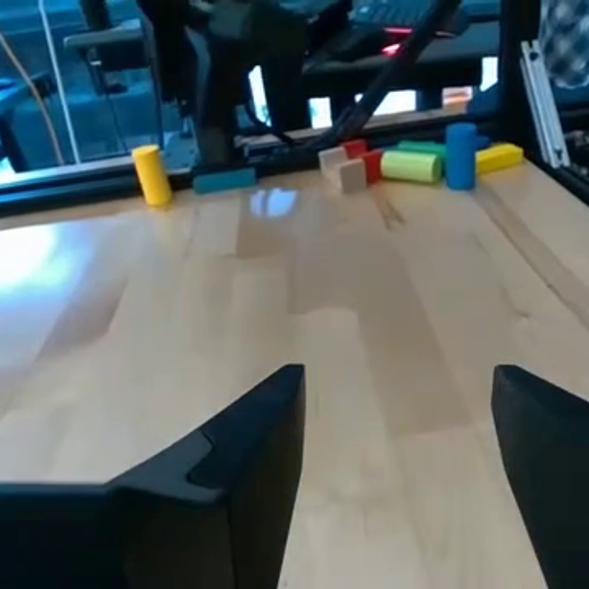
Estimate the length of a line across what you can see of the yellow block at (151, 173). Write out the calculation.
Physical size ≈ 6.4 cm
Opposite edges: (144, 147), (161, 205)
Size in pixels = √((161 - 144)² + (205 - 147)²) = 60 px
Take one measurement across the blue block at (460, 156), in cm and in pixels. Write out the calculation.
Physical size ≈ 6.4 cm
Opposite edges: (459, 190), (462, 123)
Size in pixels = √((462 - 459)² + (190 - 123)²) = 67 px
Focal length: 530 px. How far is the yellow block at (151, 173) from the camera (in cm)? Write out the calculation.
Distance from the camera = focal length × physical size / size in pixels = 530 × 6.4 / 60 = 56.5 cm
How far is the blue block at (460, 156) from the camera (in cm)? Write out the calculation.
Distance from the camera = focal length × physical size / size in pixels = 530 × 6.4 / 67 = 50.6 cm
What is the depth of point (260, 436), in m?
0.07
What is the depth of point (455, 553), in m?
0.22
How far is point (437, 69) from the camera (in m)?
0.83
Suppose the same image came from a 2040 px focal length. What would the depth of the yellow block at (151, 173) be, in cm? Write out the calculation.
Distance from the camera = focal length × physical size / size in pixels = 2040 × 6.4 / 60 = 217.6 cm
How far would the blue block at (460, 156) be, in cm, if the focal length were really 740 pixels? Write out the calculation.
Distance from the camera = focal length × physical size / size in pixels = 740 × 6.4 / 67 = 70.7 cm
